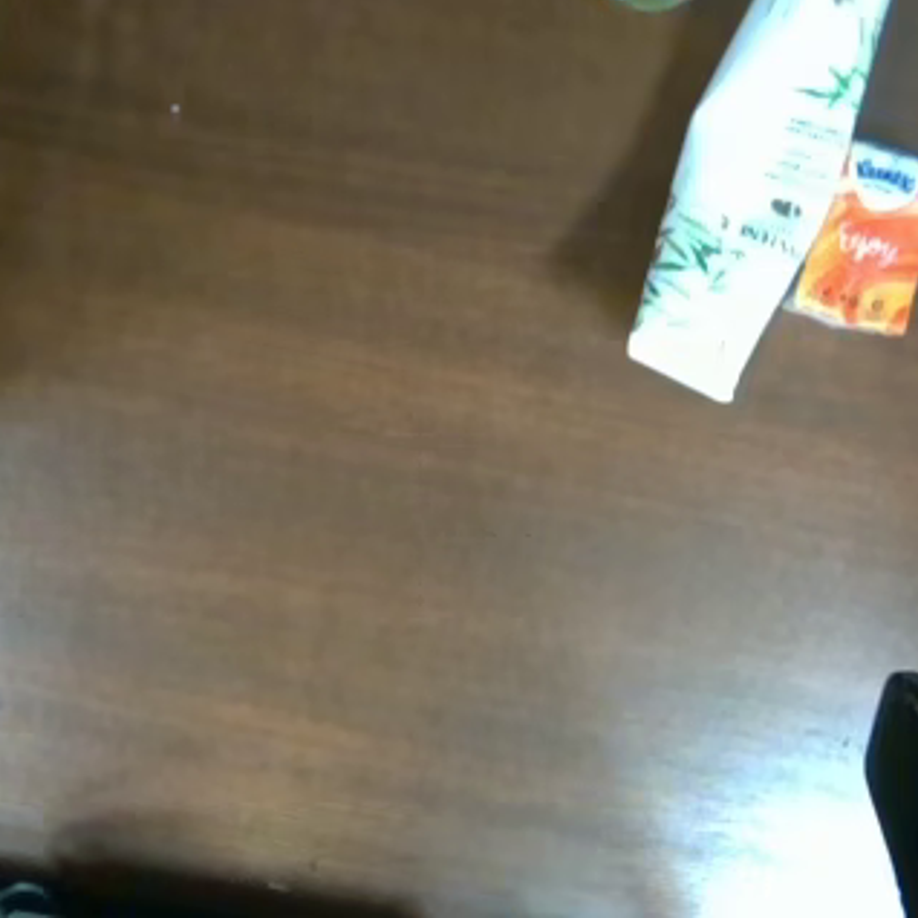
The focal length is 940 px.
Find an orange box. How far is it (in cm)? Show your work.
Pixel: (858, 281)
Opposite edges: (844, 328), (897, 154)
Span in pixels = sqrt((897 - 844)^2 + (328 - 154)^2) = 182 px
True span ≈ 7.8 cm
Depth = focal length * true span / span in pixels = 940 * 7.8 / 182 = 40.3 cm
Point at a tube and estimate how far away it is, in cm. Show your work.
Pixel: (780, 105)
Opposite edges: (699, 109), (844, 157)
Span in pixels = sqrt((844 - 699)^2 + (157 - 109)^2) = 153 px
True span ≈ 6.3 cm
Depth = focal length * true span / span in pixels = 940 * 6.3 / 153 = 38.7 cm
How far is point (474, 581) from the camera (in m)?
0.425
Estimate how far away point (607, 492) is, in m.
0.426
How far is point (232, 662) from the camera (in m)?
0.423
